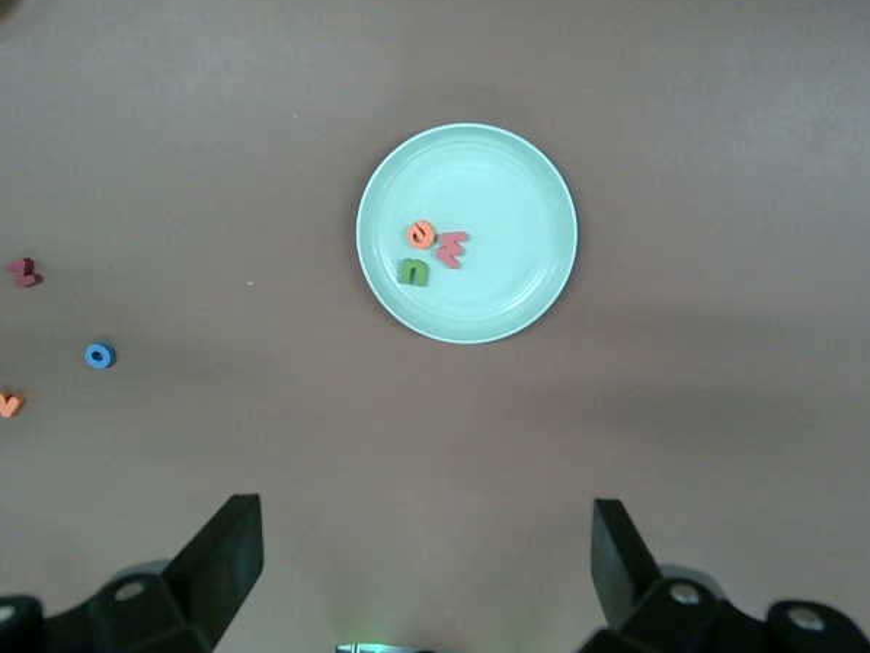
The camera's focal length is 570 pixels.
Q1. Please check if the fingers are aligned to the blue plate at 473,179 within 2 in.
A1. no

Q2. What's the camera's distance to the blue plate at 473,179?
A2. 20.2 in

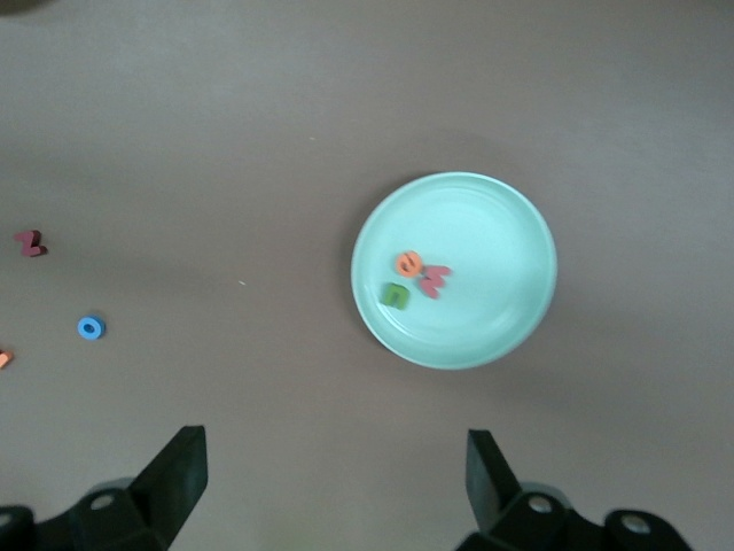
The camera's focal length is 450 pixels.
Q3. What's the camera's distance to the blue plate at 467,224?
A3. 17.3 in

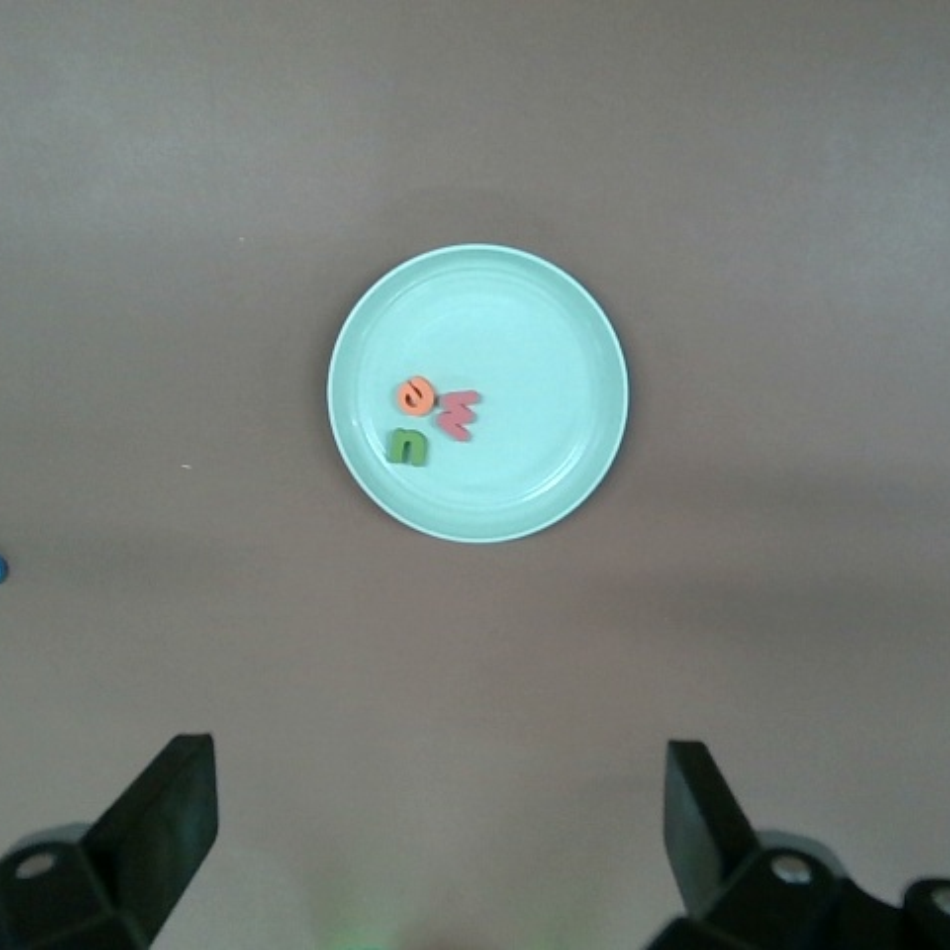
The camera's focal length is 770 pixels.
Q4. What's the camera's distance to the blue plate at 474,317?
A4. 20.2 in

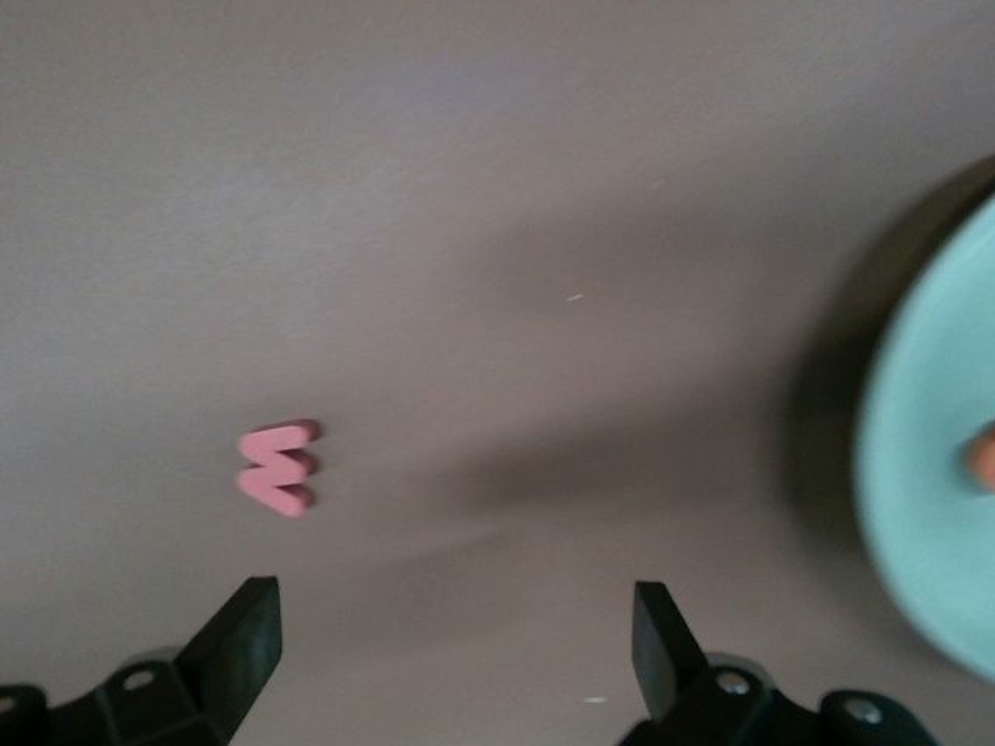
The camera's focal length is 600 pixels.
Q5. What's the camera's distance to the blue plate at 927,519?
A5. 8.0 in

